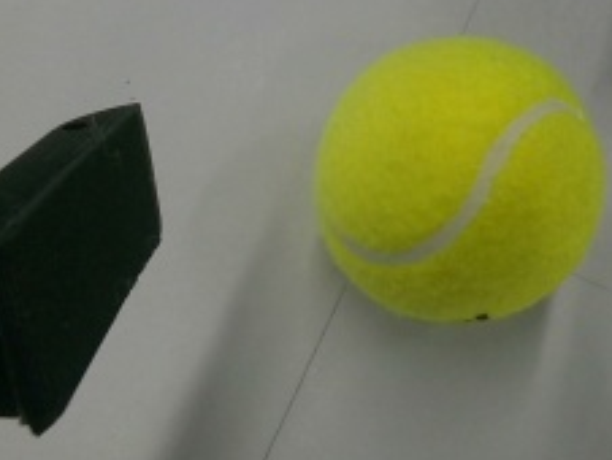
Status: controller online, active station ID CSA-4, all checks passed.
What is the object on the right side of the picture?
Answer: It is a tennis ball.
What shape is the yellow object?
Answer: Round, like a sphere
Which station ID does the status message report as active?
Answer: The active station ID is CSA-4.
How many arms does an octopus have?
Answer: An octopus has eight arms.
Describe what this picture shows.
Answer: A bright yellow tennis ball with a pale curved seam sits on a light grey surface, with a dark angular gripper finger at the left edge.
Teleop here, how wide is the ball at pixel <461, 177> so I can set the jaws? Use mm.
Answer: 61
